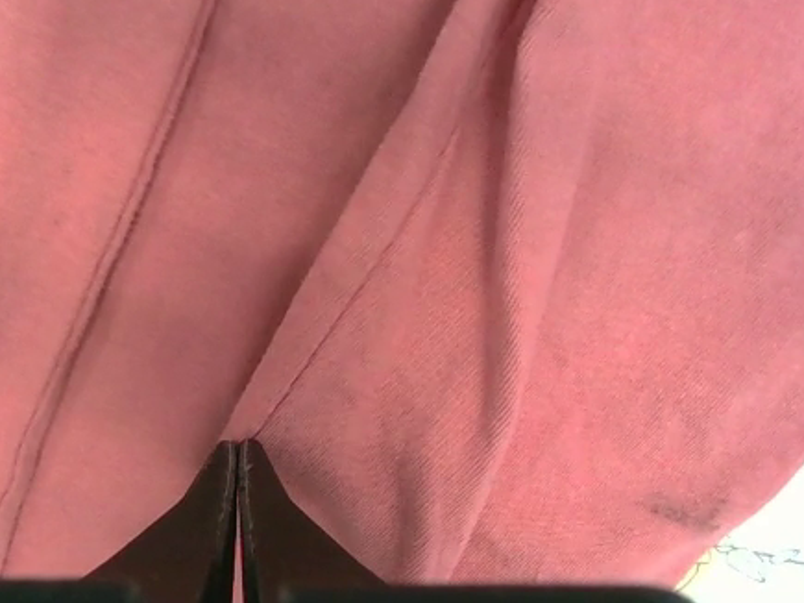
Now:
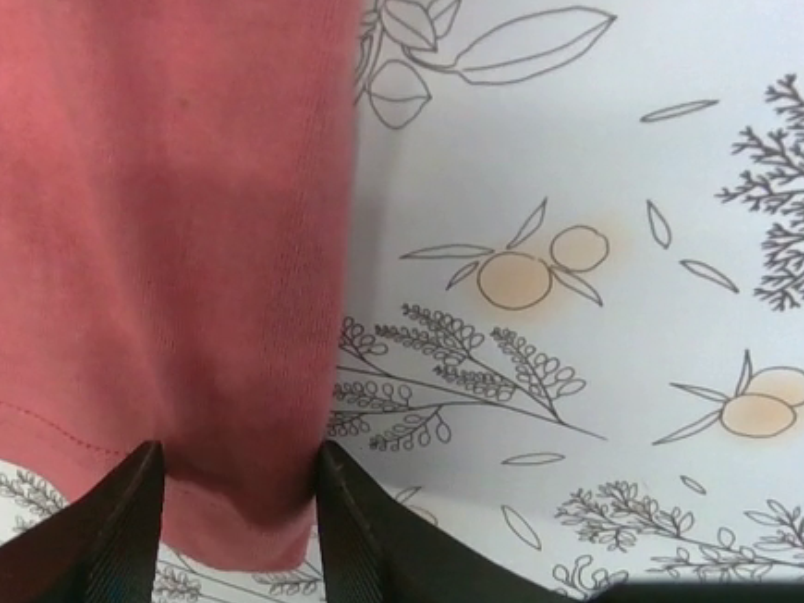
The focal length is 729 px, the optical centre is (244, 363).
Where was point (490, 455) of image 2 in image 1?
out of view
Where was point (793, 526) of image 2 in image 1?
out of view
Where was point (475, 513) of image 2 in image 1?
out of view
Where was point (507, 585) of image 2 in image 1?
on the gripper
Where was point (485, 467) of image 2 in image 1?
out of view
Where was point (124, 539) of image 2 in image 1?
on the gripper
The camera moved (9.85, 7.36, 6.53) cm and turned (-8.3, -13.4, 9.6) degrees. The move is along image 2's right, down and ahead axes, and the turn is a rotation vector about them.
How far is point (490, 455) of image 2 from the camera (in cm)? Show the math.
In image 1: out of view, so can't triangulate
Depth by eye ≈ 14.1 cm
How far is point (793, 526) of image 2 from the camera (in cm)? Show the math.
In image 1: out of view, so can't triangulate
Depth by eye ≈ 13.2 cm
